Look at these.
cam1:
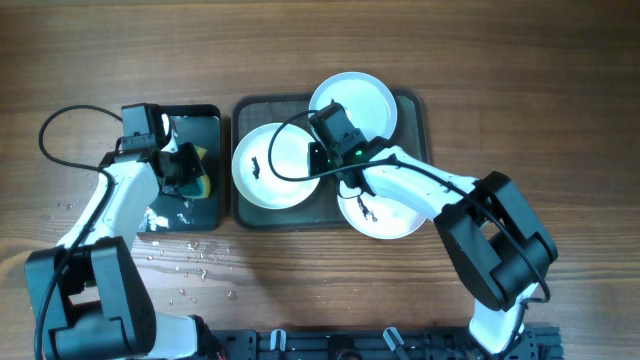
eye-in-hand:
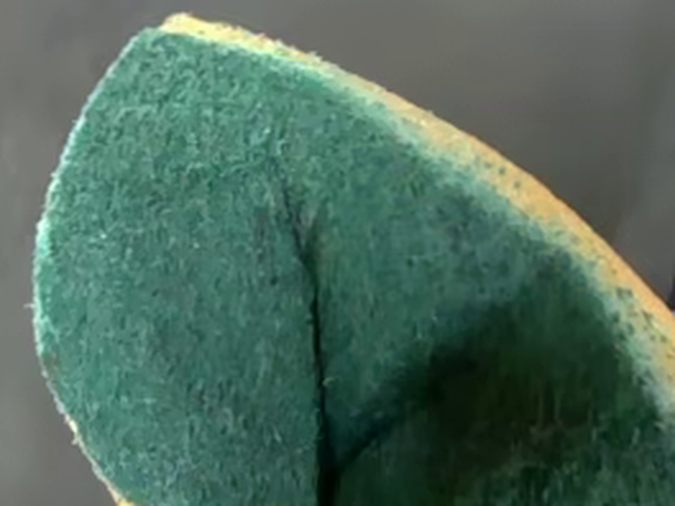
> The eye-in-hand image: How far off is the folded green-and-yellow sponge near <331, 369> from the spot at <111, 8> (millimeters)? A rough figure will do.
68 millimetres
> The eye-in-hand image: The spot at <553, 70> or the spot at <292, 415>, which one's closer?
the spot at <292, 415>
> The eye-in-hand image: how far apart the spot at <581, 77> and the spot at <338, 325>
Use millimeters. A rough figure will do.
71 millimetres
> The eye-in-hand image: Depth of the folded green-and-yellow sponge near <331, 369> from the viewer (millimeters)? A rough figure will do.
82 millimetres
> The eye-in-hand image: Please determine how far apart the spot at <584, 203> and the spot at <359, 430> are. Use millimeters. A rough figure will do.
68 millimetres
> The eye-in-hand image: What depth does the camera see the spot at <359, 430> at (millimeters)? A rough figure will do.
82 millimetres
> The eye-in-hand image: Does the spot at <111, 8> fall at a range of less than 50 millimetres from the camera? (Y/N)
N
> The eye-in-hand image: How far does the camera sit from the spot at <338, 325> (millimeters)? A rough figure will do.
81 millimetres
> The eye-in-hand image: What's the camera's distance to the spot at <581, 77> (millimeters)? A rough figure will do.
131 millimetres
